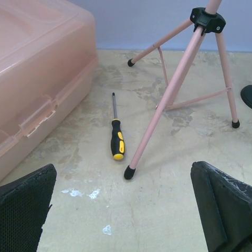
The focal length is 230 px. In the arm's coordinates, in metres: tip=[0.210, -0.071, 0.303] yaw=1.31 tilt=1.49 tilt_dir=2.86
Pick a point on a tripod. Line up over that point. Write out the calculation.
Tripod: at (165, 100)
Going straight down, the gripper lands at: (99, 249)
Offset right in the image ≈ 0.087 m
Offset up in the image ≈ 0.219 m
Image right, in the arm's axes = (cos(yaw), sin(yaw)) = (cos(1.31), sin(1.31)) = (0.258, 0.966)
Image up, in the arm's axes = (-sin(yaw), cos(yaw)) = (-0.966, 0.258)
Move = offset right * image right + offset up * image up = 0.087 * (0.258, 0.966) + 0.219 * (-0.966, 0.258) = (-0.189, 0.141) m
New position = tip + move = (0.210, -0.071) + (-0.189, 0.141) = (0.021, 0.070) m
Distance to move = sqrt((-0.189)^2 + 0.141^2) = 0.236 m
Lined up already (within 0.02 m)? 0.236 >= 0.02, so no
